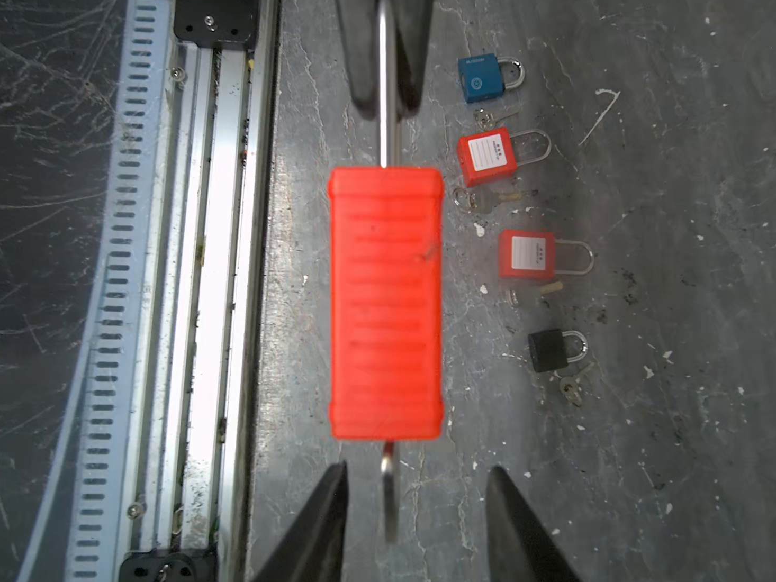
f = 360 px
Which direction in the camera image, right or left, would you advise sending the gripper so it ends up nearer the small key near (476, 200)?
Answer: Right.
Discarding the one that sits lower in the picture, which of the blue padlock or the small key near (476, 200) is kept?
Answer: The blue padlock.
